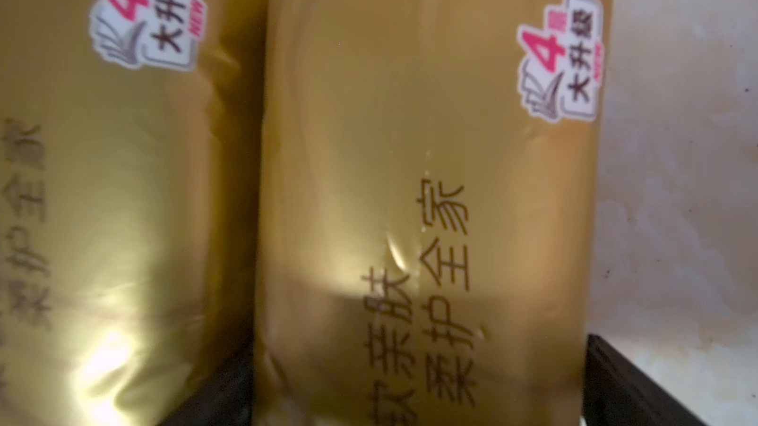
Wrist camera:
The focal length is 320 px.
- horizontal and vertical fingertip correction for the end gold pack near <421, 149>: 0 centimetres left, 6 centimetres up
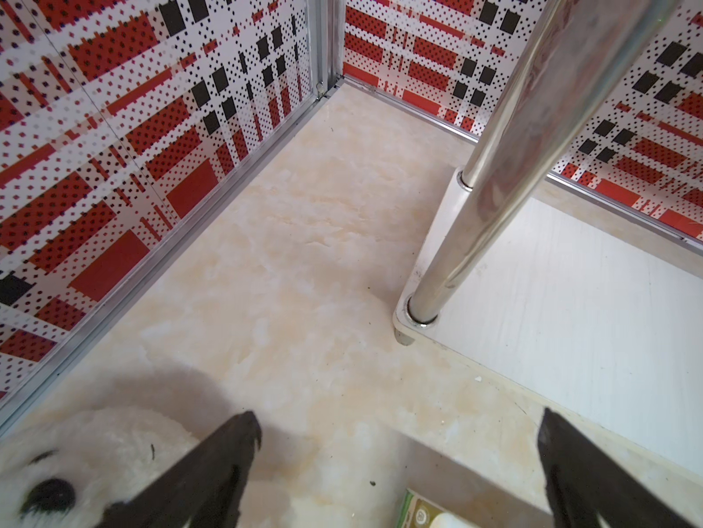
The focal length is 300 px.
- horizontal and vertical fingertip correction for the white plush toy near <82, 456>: 17 centimetres left, 7 centimetres down
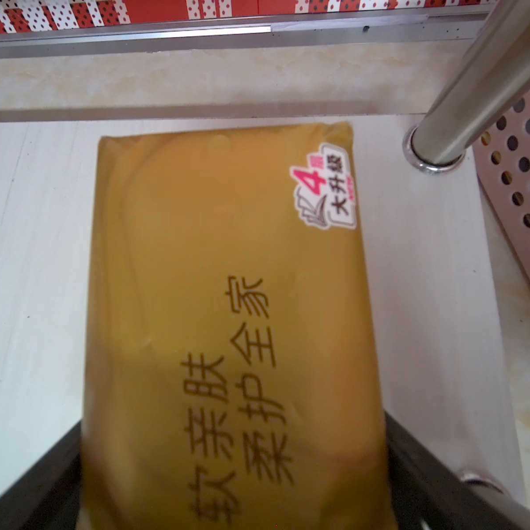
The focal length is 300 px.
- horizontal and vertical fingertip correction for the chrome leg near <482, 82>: 10 centimetres right, 9 centimetres up
